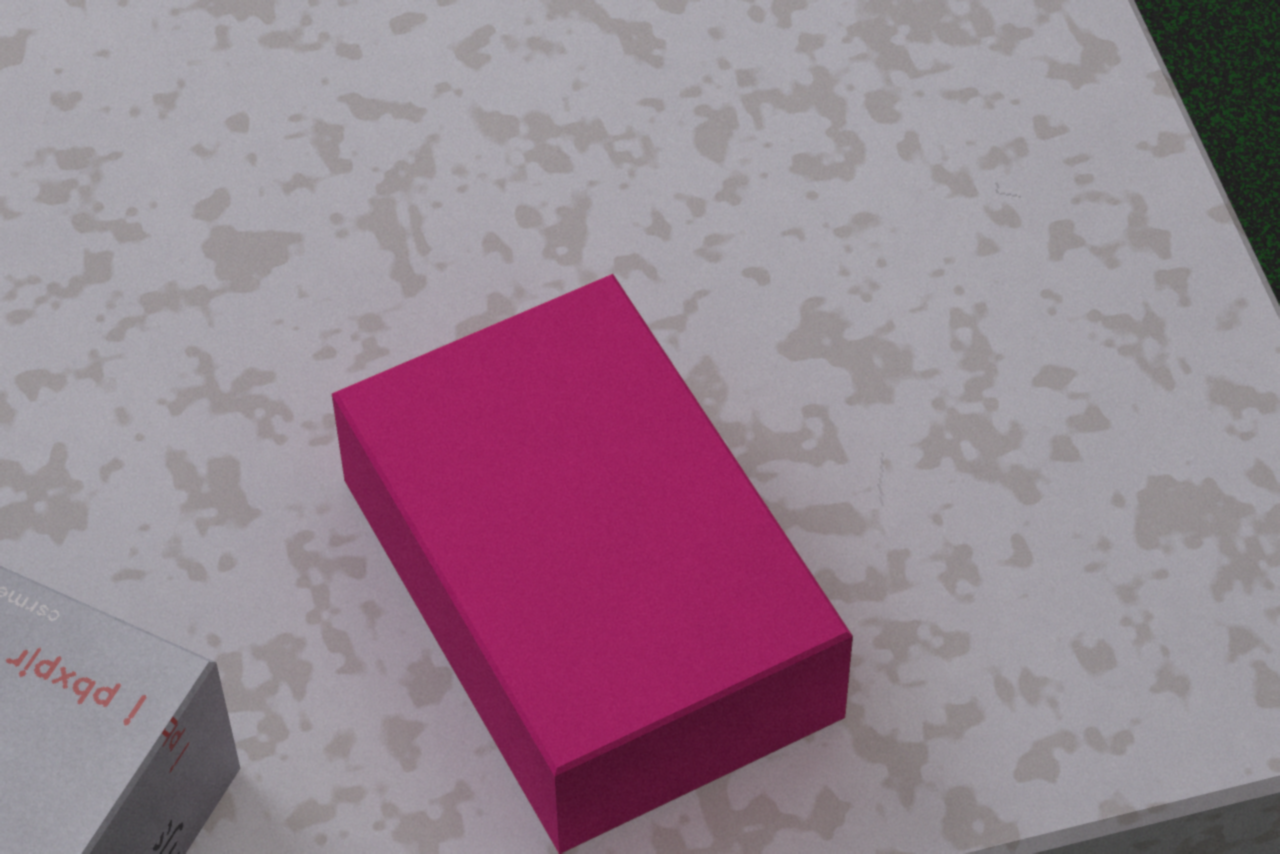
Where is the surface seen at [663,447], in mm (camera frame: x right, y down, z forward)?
(4, 3, 525)

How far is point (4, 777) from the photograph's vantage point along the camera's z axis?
48.2cm

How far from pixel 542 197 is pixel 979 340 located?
0.281 feet

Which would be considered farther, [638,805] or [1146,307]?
[1146,307]

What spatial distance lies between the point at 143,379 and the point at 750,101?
0.13m

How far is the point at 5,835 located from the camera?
477mm

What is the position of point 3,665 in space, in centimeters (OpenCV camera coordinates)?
(-9.8, 3.7, 49.3)

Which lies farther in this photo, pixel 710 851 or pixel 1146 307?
pixel 1146 307

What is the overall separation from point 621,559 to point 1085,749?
0.274ft

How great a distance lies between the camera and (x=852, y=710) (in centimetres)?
52.9

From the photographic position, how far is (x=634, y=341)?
538mm

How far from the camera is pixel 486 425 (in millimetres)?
528

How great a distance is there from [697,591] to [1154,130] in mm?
150

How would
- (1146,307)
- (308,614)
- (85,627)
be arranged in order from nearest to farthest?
(85,627)
(308,614)
(1146,307)

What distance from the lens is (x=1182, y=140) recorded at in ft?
1.96

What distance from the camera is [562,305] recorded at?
0.54 m

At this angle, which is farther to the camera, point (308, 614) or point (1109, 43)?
point (1109, 43)

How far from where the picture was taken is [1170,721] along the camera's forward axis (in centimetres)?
52.8

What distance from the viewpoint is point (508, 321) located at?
54.0 centimetres

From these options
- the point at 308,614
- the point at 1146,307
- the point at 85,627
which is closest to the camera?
the point at 85,627

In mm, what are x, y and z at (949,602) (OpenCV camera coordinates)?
(52, 30, 541)

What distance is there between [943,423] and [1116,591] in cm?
4.4

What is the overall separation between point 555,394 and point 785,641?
0.06m
